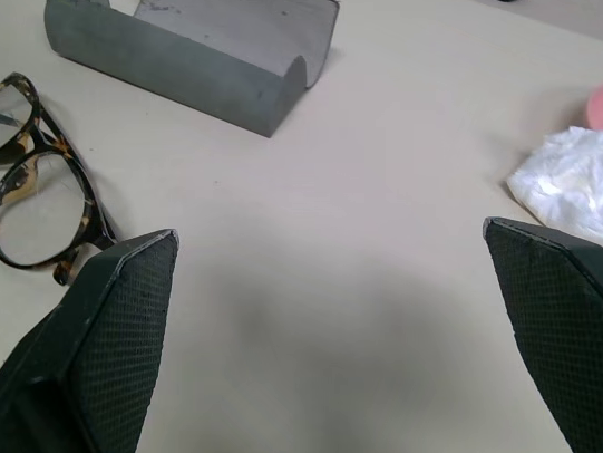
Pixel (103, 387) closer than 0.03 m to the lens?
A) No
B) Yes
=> A)
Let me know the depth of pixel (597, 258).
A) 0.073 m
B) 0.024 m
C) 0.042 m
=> A)
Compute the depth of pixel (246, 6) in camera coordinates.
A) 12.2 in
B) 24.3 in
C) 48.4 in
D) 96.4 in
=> A)
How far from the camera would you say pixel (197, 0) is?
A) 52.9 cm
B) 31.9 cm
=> B)
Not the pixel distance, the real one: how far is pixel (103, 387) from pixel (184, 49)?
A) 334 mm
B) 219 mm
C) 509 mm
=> B)
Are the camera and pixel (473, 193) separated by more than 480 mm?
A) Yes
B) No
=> B)
